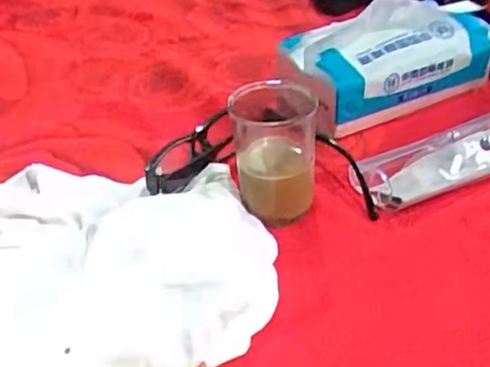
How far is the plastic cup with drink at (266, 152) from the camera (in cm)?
41.1
